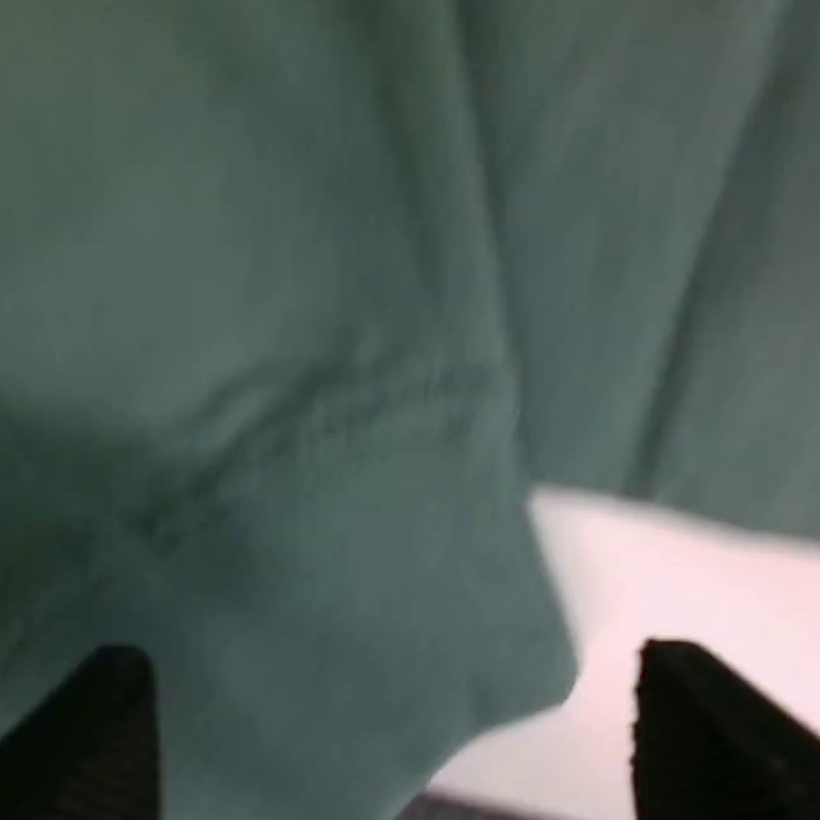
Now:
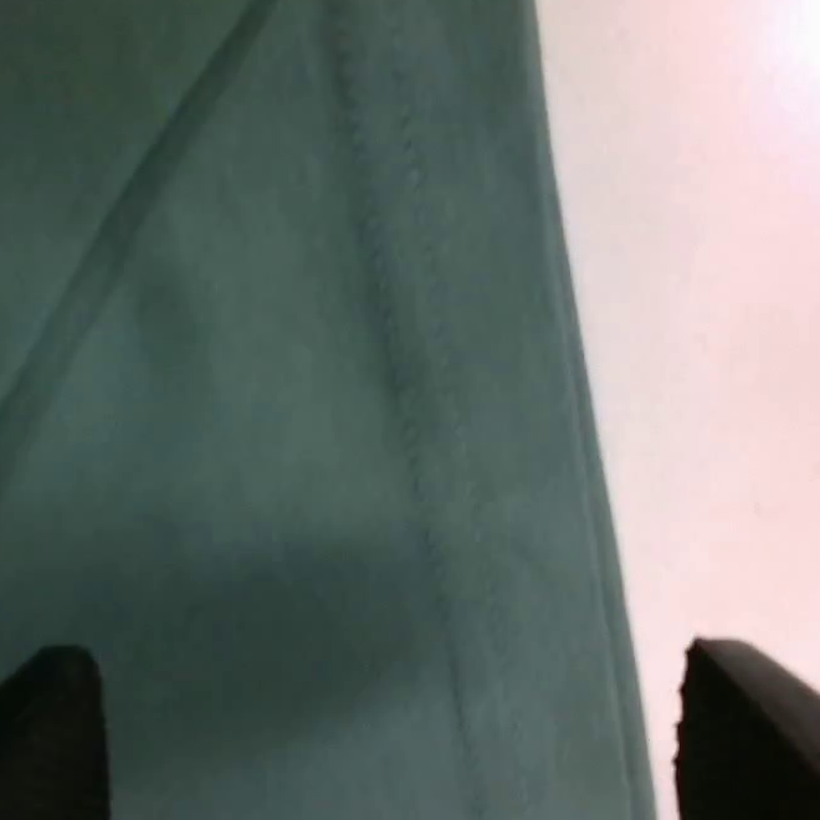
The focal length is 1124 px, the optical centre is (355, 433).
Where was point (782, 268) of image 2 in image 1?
out of view
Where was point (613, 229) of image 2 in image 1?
out of view
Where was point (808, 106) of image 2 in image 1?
out of view
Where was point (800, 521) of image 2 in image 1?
out of view
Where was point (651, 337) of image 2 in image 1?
out of view
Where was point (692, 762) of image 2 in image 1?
on the gripper
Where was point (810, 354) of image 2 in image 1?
out of view
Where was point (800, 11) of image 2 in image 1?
out of view
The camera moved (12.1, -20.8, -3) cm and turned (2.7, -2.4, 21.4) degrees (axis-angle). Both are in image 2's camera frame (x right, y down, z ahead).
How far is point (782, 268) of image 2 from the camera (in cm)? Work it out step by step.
In image 1: out of view, so can't triangulate
Depth ≈ 14.4 cm
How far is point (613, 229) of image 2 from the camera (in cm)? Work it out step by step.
In image 1: out of view, so can't triangulate
Depth ≈ 14.0 cm
